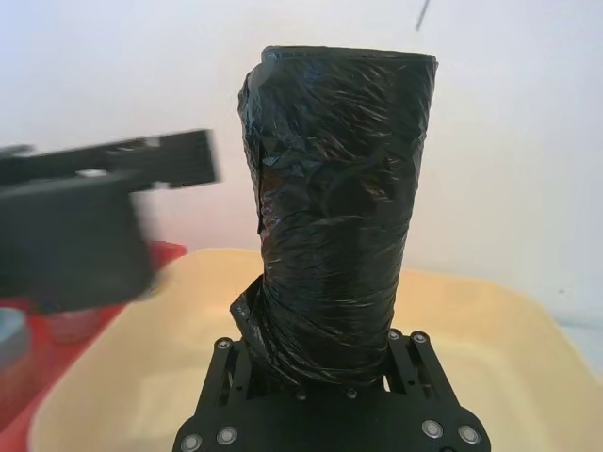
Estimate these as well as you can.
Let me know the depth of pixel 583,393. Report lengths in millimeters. 276 millimeters
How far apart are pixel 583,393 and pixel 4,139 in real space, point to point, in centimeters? 65.5 centimeters
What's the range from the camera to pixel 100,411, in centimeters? 26.3 centimeters
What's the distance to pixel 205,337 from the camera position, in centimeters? 37.9 centimeters
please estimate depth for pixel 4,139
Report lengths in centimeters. 46.0 centimeters
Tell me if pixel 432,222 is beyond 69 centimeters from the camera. no
